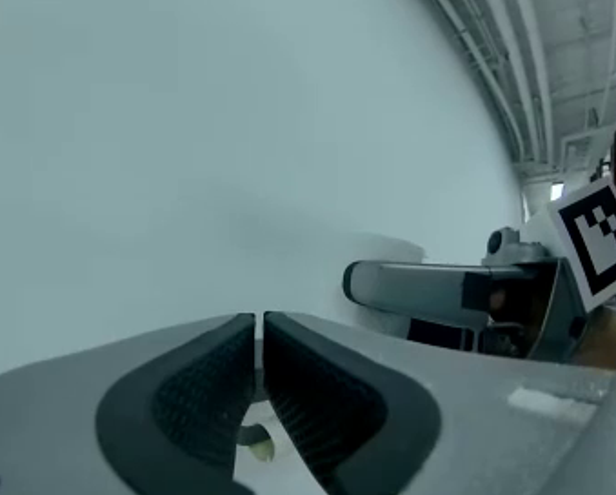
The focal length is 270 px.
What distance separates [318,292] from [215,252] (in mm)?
190

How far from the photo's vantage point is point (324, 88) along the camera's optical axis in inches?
17.55

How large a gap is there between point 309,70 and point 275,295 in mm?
381

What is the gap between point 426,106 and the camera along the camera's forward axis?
2.739ft

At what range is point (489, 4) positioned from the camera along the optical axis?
0.995 m

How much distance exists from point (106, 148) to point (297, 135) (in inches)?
10.80

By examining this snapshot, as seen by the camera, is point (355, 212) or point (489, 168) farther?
point (489, 168)

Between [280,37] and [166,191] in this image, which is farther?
[280,37]

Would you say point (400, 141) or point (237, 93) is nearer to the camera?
point (237, 93)

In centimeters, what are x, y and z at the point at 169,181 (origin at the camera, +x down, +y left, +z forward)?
(-6.6, 14.8, 26.3)

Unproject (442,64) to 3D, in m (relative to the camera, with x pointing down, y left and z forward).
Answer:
(-0.821, -0.680, 1.069)

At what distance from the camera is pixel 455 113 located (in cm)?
112.3

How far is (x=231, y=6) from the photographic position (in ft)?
0.960

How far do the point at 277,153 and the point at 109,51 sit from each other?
253mm

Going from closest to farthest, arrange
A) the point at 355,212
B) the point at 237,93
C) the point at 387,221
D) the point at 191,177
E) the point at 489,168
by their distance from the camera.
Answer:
1. the point at 191,177
2. the point at 237,93
3. the point at 355,212
4. the point at 387,221
5. the point at 489,168

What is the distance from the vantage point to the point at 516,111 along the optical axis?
2144 mm

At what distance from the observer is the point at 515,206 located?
2885 mm

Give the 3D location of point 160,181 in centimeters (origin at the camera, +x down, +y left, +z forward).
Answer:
(-6.5, 15.5, 25.6)

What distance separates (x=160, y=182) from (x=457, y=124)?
130.2cm

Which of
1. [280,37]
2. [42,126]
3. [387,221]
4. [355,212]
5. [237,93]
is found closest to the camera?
[42,126]

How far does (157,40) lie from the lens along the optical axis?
22.6 cm

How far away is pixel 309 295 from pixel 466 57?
2.102 meters

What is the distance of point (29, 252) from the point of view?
6.79 inches
